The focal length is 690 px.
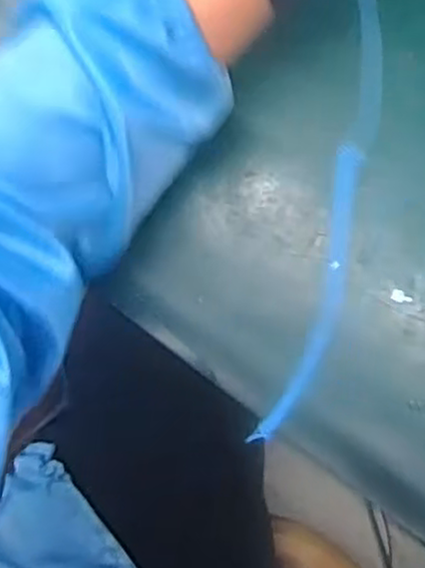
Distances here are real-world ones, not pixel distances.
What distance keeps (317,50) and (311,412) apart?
0.677 ft

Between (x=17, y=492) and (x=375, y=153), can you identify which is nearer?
(x=375, y=153)

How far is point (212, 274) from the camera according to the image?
417 mm

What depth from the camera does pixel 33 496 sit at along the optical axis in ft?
1.80

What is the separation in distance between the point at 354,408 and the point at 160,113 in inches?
7.69

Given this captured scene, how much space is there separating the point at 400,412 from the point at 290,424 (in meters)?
0.06

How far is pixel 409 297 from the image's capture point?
1.300 feet

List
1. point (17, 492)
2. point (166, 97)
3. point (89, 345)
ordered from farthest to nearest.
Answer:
point (89, 345), point (17, 492), point (166, 97)

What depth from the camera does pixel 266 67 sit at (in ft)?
1.29

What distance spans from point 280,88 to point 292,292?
12.1cm

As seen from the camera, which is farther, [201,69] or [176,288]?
[176,288]

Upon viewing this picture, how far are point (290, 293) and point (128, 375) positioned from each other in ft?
0.85

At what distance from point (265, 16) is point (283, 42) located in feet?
0.17

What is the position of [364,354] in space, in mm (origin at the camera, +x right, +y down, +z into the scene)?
(87, 40, 395)

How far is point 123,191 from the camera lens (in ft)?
1.13

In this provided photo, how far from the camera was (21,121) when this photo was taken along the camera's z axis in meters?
0.32

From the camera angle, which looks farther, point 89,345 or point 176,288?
point 89,345

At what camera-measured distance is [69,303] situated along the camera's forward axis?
0.35m

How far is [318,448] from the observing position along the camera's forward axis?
1.299 feet

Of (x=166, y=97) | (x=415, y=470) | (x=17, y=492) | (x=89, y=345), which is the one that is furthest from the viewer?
(x=89, y=345)

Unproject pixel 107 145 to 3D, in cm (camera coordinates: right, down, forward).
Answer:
(-4.9, -6.7, 33.3)

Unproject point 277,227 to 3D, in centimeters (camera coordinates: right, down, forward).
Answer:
(3.9, -3.4, 40.8)

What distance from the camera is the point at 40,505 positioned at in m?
0.55
